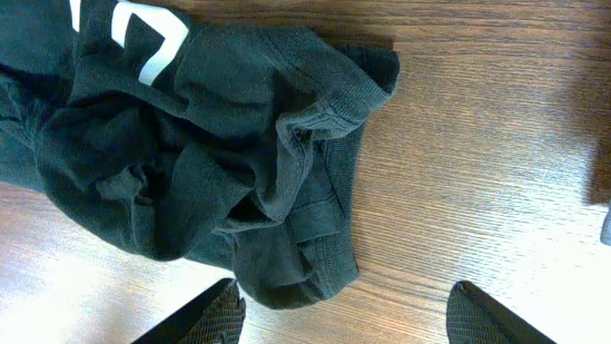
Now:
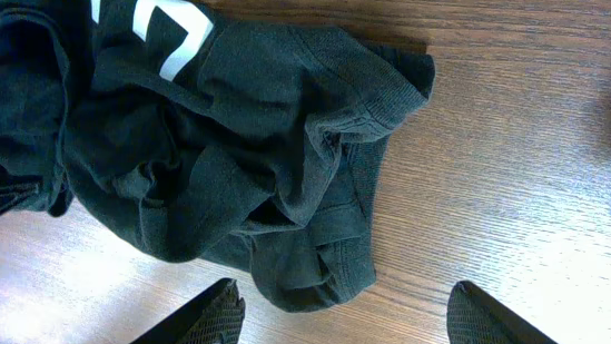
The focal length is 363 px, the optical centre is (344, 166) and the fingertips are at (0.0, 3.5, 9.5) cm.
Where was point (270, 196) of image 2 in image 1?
[248, 193]
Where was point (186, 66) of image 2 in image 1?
[163, 70]
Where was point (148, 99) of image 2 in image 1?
[130, 104]
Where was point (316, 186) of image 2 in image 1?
[289, 182]
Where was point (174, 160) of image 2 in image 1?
[159, 161]
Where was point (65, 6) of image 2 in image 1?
[45, 16]
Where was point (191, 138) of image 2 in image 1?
[172, 140]
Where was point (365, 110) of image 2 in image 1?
[328, 106]
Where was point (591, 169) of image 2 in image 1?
[558, 158]
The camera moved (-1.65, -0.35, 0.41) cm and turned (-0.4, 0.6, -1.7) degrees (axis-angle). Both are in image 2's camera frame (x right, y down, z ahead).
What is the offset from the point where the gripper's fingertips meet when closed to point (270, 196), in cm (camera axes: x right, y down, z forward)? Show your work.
In image 1: (248, 193)
Lens distortion: small
Corrected for the turn = (248, 193) rotated by (0.4, -0.6, 1.7) degrees = (243, 188)
Parallax in x = 243 - 270 = -27 px
Pixels from centre = 243 - 344 = -101 px
Depth = (focal length · move right - pixels from centre · move ahead) / parallax = (363 · (-1.65) - (-101) · 0.41) / (-27) = (-598.95 - (-41.41)) / (-27) = -557.54 / (-27) = 20.6 cm
Right of the camera = (x - centre x) · depth / focal length = (270 - 344) · 20.6 / 363 = -4.2 cm
Down from the camera = (y - centre y) · depth / focal length = (196 - 166) · 20.6 / 363 = 1.7 cm
From the fingertips = (right, down, depth) - fingertips = (-4.2, 1.7, 20.6) - (0.0, 3.5, 9.5) = (-4.2, -1.8, 11.1) cm
If I closed now, would that point be between the fingertips? no
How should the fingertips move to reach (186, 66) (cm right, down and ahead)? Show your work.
In image 1: (163, 70)
Lens distortion: small
Corrected for the turn = (163, 70) rotated by (0.4, -0.6, 1.7) degrees = (161, 61)
Parallax in x = 161 - 186 = -25 px
Pixels from centre = 161 - 344 = -183 px
Depth = (focal length · move right - pixels from centre · move ahead) / parallax = (363 · (-1.65) - (-183) · 0.41) / (-25) = (-598.95 - (-75.03)) / (-25) = -523.92 / (-25) = 21.0 cm
Right of the camera = (x - centre x) · depth / focal length = (186 - 344) · 21.0 / 363 = -9.1 cm
Down from the camera = (y - centre y) · depth / focal length = (66 - 166) · 21.0 / 363 = -5.8 cm
From the fingertips = (right, down, depth) - fingertips = (-9.1, -5.8, 21.0) - (0.0, 3.5, 9.5) = (-9.1, -9.3, 11.5) cm
If I closed now, would that point be between the fingertips? no
